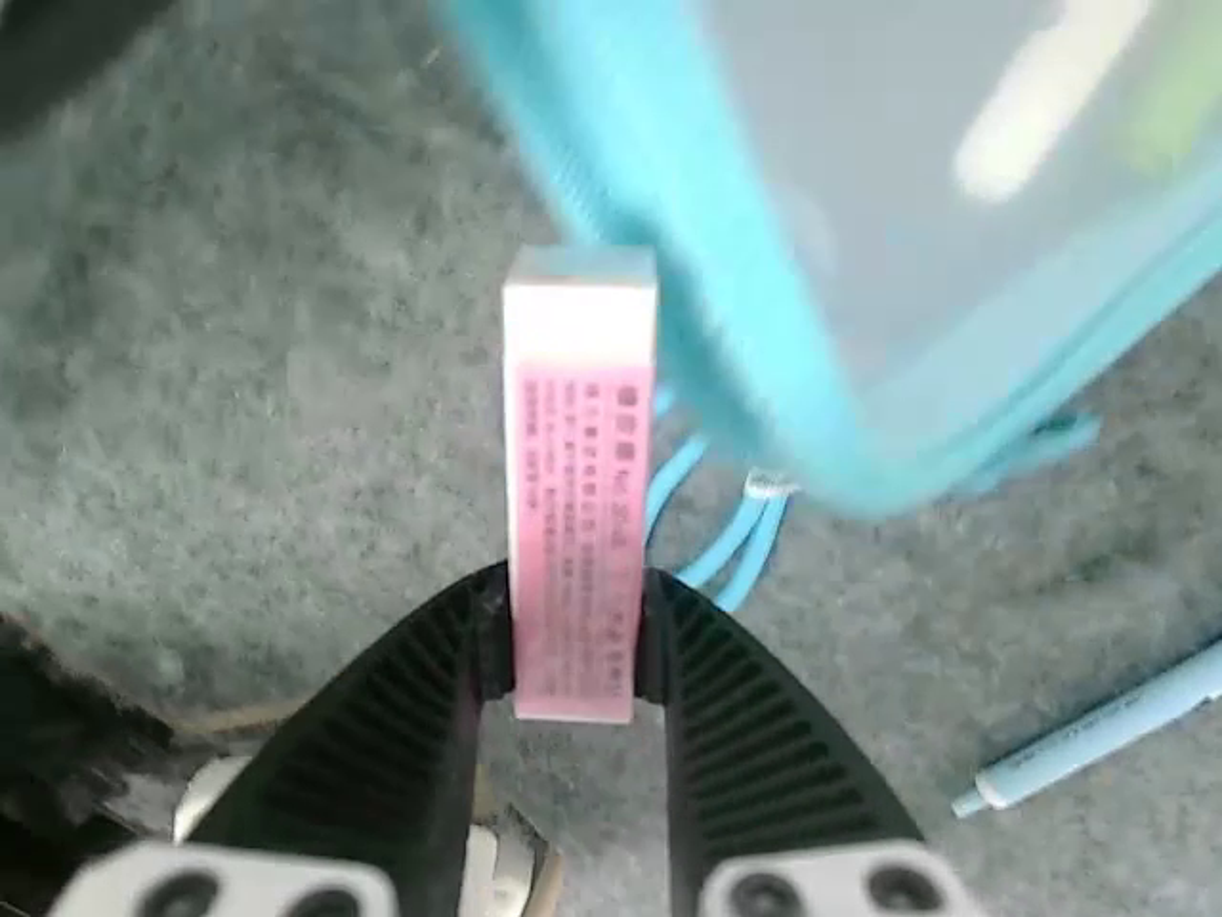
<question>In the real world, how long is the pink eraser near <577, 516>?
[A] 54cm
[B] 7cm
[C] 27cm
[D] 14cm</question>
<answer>[B]</answer>
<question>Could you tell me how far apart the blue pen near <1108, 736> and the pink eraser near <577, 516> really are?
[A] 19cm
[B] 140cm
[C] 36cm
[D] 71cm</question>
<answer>[A]</answer>
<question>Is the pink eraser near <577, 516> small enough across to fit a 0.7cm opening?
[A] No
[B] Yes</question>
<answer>[A]</answer>
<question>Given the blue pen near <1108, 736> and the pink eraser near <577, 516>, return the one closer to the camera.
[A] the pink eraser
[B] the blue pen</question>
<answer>[A]</answer>
